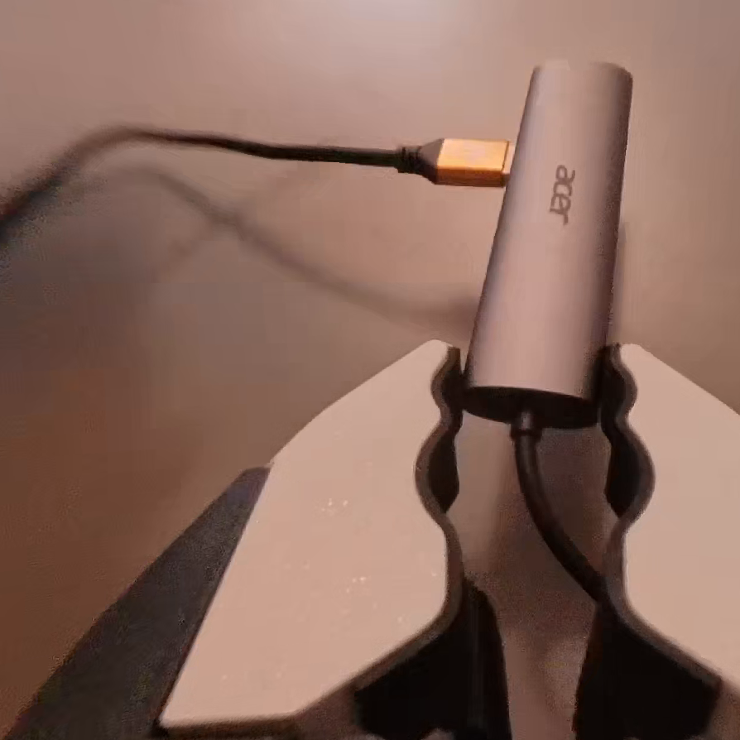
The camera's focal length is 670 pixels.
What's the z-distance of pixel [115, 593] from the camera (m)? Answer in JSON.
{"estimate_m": 0.193}

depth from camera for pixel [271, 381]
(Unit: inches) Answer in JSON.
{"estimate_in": 8.2}

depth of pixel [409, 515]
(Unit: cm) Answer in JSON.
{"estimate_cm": 8.6}

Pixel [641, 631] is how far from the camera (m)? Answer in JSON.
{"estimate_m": 0.065}

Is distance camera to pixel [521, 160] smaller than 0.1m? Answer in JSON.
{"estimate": false}

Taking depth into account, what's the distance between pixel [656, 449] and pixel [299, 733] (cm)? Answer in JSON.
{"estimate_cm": 5.9}

